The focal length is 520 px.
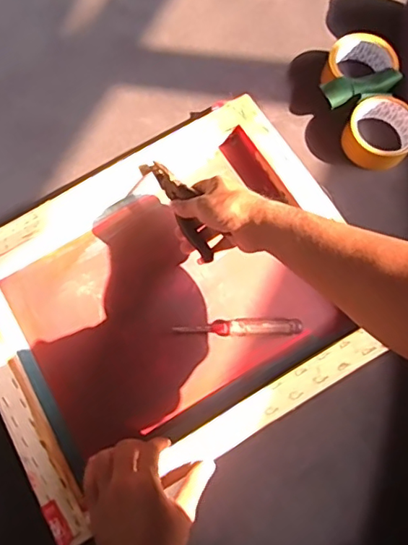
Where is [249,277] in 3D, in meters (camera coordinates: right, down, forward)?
(0.056, 0.005, 0.671)

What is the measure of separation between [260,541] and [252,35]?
26.20 inches

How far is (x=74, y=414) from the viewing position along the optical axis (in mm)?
639

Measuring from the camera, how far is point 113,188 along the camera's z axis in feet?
2.263

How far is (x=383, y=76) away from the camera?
701 millimetres

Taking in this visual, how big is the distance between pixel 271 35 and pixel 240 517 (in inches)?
25.51

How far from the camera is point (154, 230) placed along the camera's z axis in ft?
2.262

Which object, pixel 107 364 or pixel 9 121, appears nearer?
pixel 107 364

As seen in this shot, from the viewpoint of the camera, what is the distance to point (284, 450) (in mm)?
650

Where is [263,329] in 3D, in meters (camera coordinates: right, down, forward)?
(0.070, 0.067, 0.651)

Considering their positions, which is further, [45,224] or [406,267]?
[45,224]

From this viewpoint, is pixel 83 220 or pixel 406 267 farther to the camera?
pixel 83 220

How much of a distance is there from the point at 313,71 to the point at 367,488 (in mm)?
536

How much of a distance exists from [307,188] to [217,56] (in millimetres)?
258

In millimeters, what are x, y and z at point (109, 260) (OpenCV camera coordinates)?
(-124, -16, 679)

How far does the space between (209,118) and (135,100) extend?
0.117 m

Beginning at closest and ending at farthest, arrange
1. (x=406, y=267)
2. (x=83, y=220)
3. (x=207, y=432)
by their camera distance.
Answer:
(x=406, y=267), (x=207, y=432), (x=83, y=220)

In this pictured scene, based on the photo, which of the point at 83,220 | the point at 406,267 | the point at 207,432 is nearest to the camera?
the point at 406,267

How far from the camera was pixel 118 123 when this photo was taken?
72.9 centimetres

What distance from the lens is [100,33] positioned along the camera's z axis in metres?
0.747

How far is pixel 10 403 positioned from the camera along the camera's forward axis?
23.53 inches

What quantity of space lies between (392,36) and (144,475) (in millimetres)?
651

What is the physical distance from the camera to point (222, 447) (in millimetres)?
603
